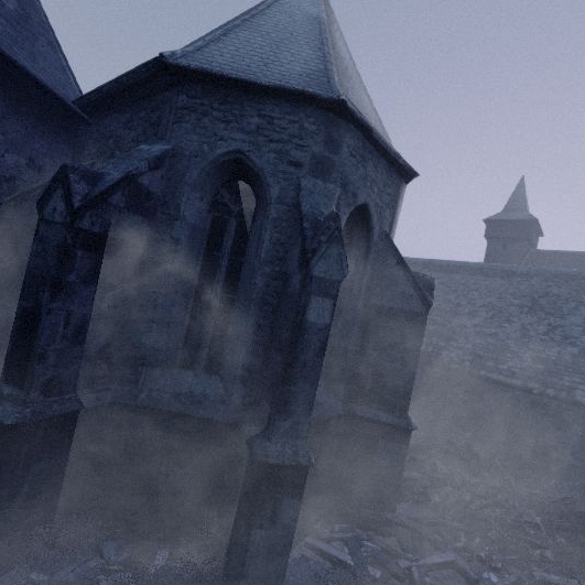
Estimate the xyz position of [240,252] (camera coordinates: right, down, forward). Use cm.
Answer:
(-86, -68, 609)

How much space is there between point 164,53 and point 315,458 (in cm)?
728

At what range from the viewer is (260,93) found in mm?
5626

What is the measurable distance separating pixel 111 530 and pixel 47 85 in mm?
7695

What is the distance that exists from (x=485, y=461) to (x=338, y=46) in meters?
12.8

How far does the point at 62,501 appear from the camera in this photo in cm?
510

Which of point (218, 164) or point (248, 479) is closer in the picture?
point (248, 479)

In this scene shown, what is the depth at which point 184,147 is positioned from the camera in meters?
5.69

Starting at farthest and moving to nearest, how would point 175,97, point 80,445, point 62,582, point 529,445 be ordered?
1. point 529,445
2. point 175,97
3. point 80,445
4. point 62,582

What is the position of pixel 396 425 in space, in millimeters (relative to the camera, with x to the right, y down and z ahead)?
(2100, 2679, 6978)

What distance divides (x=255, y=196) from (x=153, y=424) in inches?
154

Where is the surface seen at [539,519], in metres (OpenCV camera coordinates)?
(5.69, 5.22, 7.76)

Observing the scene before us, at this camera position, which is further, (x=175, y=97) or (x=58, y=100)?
(x=58, y=100)

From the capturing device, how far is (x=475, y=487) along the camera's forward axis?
881 centimetres

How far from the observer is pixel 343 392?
7223mm

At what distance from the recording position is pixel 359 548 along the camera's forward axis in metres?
6.28

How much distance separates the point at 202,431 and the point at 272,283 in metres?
2.44

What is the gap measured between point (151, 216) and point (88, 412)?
2.97 m

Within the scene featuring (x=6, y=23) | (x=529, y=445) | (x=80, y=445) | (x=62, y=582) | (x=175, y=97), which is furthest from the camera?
(x=529, y=445)

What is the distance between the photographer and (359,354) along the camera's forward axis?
24.5ft

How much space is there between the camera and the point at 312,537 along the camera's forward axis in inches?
253

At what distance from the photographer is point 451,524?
7.57 m

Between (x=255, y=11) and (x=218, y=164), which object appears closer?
(x=218, y=164)
